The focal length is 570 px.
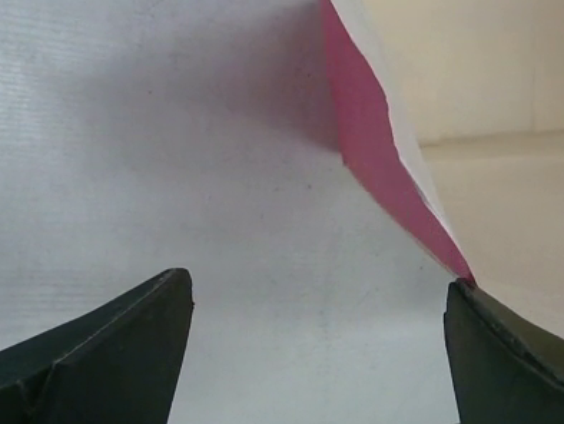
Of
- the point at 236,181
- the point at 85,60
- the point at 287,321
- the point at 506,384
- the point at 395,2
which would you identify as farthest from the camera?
the point at 287,321

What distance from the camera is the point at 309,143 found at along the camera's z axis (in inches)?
15.16

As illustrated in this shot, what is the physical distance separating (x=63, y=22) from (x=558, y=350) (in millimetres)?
302

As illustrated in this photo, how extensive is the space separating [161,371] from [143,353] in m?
0.01

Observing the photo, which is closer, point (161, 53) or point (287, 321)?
point (161, 53)

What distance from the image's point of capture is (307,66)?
0.38m

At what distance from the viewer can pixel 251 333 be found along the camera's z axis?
377 millimetres

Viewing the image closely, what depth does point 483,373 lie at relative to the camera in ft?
0.34

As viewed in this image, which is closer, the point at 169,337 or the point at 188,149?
the point at 169,337

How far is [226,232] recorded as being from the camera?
36.4cm

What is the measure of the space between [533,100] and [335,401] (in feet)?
0.83

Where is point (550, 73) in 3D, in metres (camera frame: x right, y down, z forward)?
(0.143, -0.074, 0.288)

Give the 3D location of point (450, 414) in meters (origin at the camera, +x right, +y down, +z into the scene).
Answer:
(0.144, 0.173, 0.467)

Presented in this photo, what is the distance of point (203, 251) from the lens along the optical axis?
358 millimetres

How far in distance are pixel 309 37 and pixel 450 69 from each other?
0.13 m

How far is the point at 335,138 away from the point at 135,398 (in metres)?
0.30

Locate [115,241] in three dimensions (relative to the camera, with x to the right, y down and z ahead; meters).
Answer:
(-0.095, 0.017, 0.334)

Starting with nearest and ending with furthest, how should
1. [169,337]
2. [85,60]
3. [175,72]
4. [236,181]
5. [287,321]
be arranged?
[169,337], [85,60], [175,72], [236,181], [287,321]

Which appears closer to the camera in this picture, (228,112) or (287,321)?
(228,112)

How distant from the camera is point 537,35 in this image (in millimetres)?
281

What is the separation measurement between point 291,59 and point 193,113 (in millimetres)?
76

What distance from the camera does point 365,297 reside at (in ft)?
1.37

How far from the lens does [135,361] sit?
0.367ft
